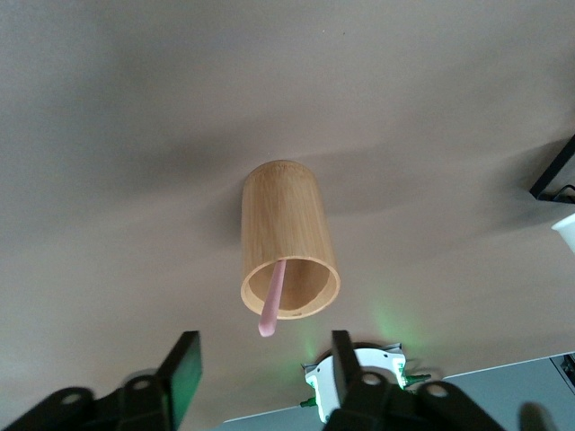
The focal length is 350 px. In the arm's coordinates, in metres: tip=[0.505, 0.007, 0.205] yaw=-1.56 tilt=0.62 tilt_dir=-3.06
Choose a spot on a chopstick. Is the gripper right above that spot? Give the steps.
Chopstick: pixel (272, 301)
Where the gripper would land: (266, 318)
Error right in the picture ≈ 0.004 m
Error up in the picture ≈ -0.004 m
Picture right, in the arm's axes = (cos(yaw), sin(yaw)) = (cos(-1.56), sin(-1.56)) = (0.011, -1.000)
Picture up, in the arm's axes = (-sin(yaw), cos(yaw)) = (1.000, 0.011)
Move = error right × picture right + error up × picture up = 0.004 × (0.011, -1.000) + (-0.004) × (1.000, 0.011) = (-0.004, -0.004) m
Goal = tip + move = (0.505, 0.007) + (-0.004, -0.004) = (0.501, 0.003) m
Distance to move = √((-0.004)² + (-0.004)²) = 0.006 m
Lined up (within 0.02 m)? 0.006 < 0.02, so yes
